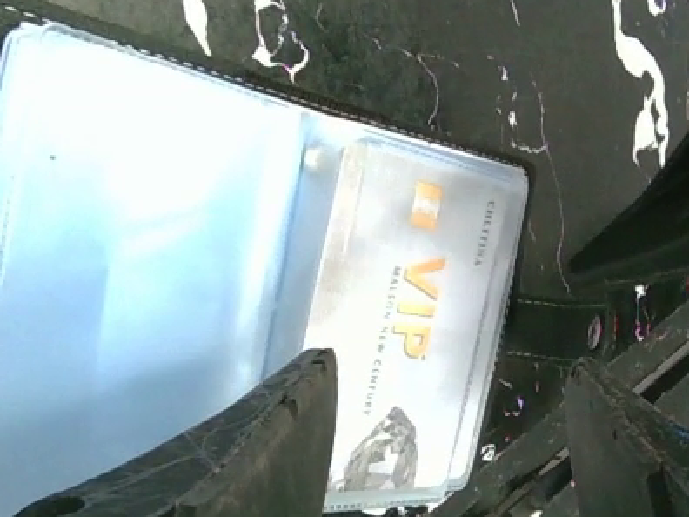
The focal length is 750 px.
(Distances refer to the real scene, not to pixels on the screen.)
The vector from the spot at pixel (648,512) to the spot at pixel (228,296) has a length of one hundred seven millimetres.
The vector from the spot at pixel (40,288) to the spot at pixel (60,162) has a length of twenty-three millimetres.
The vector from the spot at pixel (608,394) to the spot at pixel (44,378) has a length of one hundred four millimetres.
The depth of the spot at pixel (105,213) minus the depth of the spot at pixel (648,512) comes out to seventy-one millimetres.
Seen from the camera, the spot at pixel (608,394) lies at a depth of one hundred twelve millimetres.
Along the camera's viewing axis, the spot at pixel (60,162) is one hundred forty-seven millimetres out.
